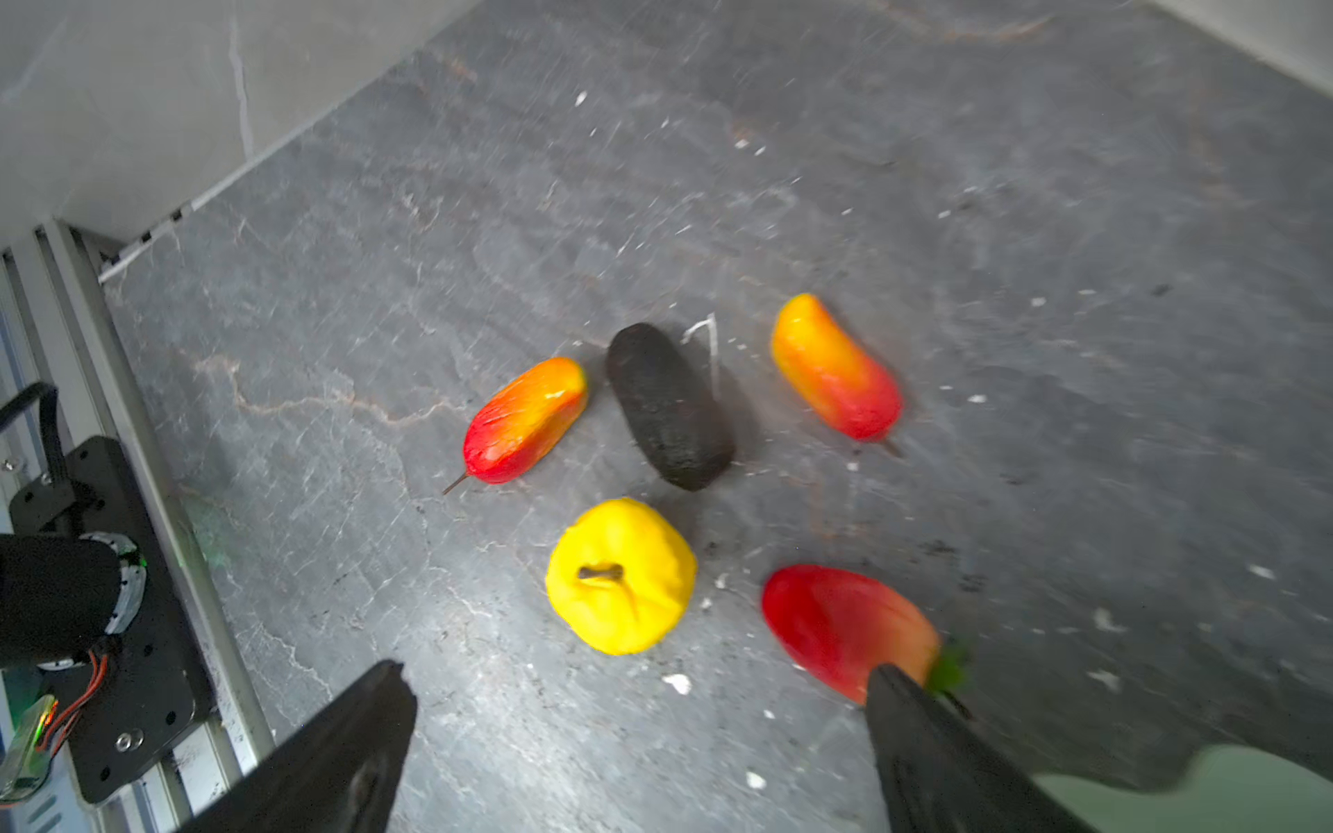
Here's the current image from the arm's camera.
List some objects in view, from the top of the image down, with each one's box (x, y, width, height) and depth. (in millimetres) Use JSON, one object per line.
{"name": "red mango", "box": [771, 294, 132, 147], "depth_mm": 229}
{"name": "dark green avocado", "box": [606, 323, 129, 168], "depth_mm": 228}
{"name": "red mango", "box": [444, 357, 144, 137], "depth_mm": 244}
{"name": "red mango", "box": [762, 565, 179, 140], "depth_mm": 196}

